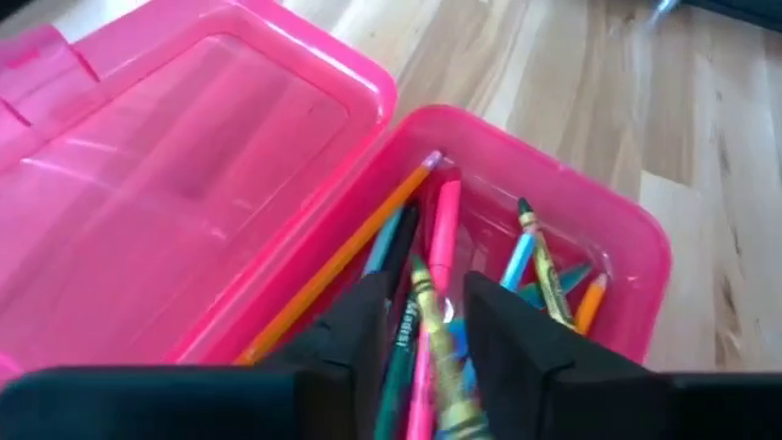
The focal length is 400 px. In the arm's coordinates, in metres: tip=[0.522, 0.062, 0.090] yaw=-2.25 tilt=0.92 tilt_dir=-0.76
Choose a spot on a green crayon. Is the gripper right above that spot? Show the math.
Green crayon: pixel (424, 307)
Spot straight below the gripper: (403, 352)
Gap right in the picture ≈ 0.009 m
Gap up in the picture ≈ 0.019 m
Picture right, in the arm's axes = (cos(yaw), sin(yaw)) = (cos(-2.25), sin(-2.25)) = (-0.628, -0.778)
Picture up, in the arm's axes = (-sin(yaw), cos(yaw)) = (0.778, -0.628)
Move = gap right * picture right + gap up * picture up = 0.009 * (-0.628, -0.778) + 0.019 * (0.778, -0.628) = (0.009, -0.019) m
New position = tip + move = (0.522, 0.062) + (0.009, -0.019) = (0.531, 0.043) m
Length of the move = sqrt(0.009^2 + (-0.019)^2) = 0.021 m
Lined up (within 0.02 m)? 0.021 >= 0.02, so no
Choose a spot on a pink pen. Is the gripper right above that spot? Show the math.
Pink pen: pixel (440, 246)
Spot straight below the gripper: (403, 352)
Gap right in the picture ≈ 0.019 m
Gap up in the picture ≈ 0.050 m
Picture right, in the arm's axes = (cos(yaw), sin(yaw)) = (cos(-2.25), sin(-2.25)) = (-0.628, -0.778)
Picture up, in the arm's axes = (-sin(yaw), cos(yaw)) = (0.778, -0.628)
Move = gap right * picture right + gap up * picture up = 0.019 * (-0.628, -0.778) + 0.050 * (0.778, -0.628) = (0.027, -0.046) m
New position = tip + move = (0.522, 0.062) + (0.027, -0.046) = (0.549, 0.016) m
Length of the move = sqrt(0.027^2 + (-0.046)^2) = 0.053 m
Lined up (within 0.02 m)? 0.053 >= 0.02, so no
